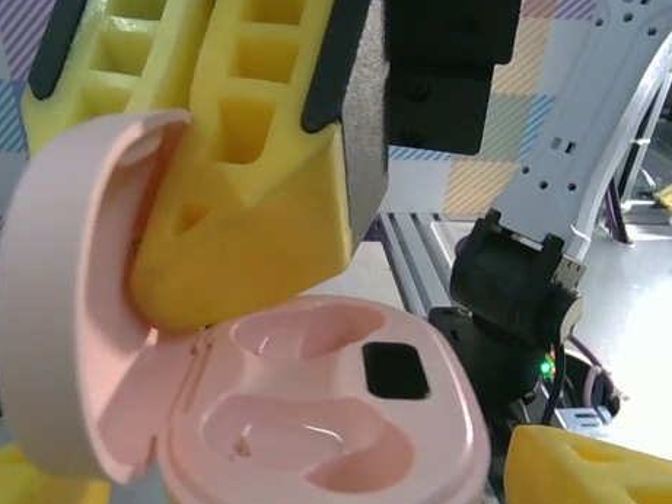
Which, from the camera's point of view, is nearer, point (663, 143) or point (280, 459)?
point (280, 459)

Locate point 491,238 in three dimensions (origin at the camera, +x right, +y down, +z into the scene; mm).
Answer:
(111, -10, 416)

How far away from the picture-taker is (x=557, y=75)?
27.22 inches

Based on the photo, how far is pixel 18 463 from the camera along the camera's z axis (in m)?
0.070

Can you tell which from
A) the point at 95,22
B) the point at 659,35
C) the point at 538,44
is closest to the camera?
the point at 95,22

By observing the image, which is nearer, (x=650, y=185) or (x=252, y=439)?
(x=252, y=439)

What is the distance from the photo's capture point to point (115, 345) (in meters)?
0.070

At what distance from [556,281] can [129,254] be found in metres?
0.362

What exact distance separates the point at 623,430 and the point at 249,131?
0.475 meters

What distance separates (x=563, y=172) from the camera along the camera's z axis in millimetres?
393

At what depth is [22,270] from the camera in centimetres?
5.3

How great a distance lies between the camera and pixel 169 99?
0.286 ft

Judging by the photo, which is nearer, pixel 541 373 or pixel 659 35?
pixel 659 35

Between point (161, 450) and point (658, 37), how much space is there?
1.343 feet

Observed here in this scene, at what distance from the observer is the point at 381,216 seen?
74.7 cm

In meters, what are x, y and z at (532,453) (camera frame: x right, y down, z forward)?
(0.028, 0.029, 0.084)

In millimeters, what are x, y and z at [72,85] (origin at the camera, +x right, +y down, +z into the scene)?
(-43, -27, 89)

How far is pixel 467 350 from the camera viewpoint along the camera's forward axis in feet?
1.582

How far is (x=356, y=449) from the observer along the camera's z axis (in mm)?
68

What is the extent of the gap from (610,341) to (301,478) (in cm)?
56.9

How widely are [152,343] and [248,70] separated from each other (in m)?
0.045

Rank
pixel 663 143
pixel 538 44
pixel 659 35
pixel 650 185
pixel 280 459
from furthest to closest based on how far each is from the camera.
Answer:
1. pixel 663 143
2. pixel 650 185
3. pixel 538 44
4. pixel 659 35
5. pixel 280 459

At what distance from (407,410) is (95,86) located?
68mm
